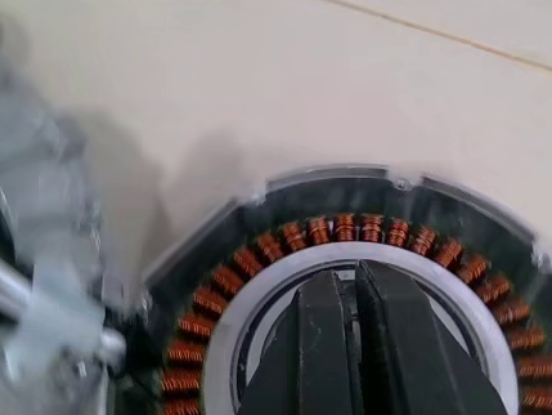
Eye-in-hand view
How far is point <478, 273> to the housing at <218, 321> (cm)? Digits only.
5.9

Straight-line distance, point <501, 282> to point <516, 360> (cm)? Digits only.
1.6

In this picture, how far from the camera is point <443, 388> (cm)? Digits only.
6.0

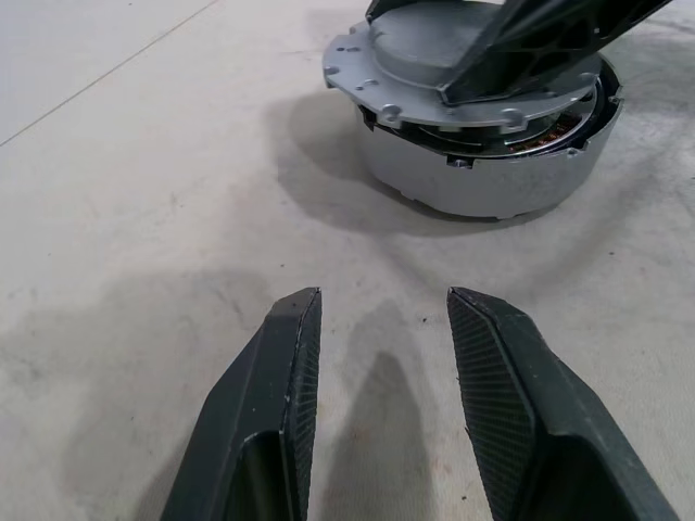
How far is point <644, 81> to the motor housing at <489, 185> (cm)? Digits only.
13.0

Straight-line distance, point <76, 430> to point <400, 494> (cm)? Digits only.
8.6

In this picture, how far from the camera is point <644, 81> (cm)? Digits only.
19.7

